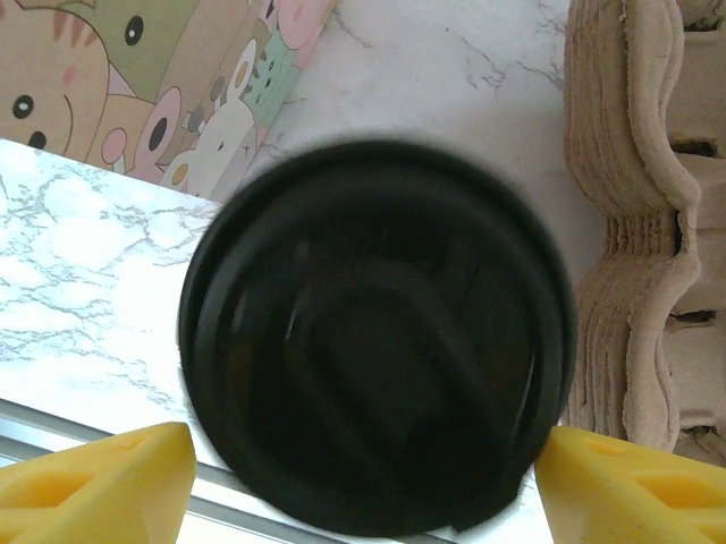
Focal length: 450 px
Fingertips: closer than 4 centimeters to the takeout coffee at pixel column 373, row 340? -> Yep
